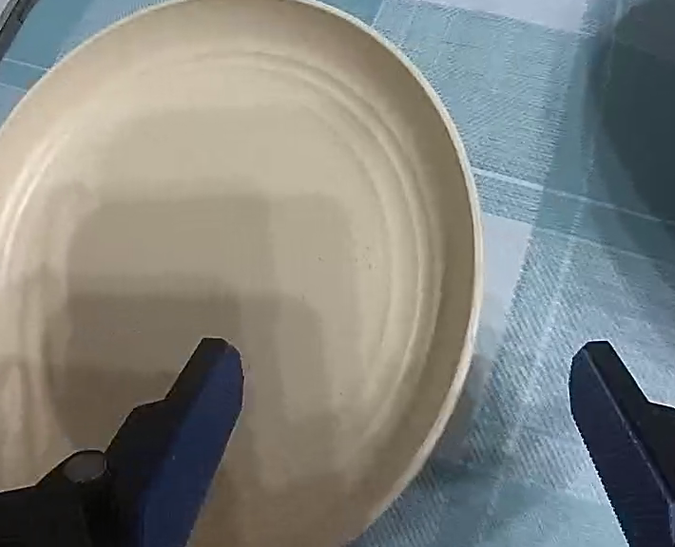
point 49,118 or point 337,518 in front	point 337,518
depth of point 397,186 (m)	0.177
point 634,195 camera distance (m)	0.162
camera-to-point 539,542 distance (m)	0.146
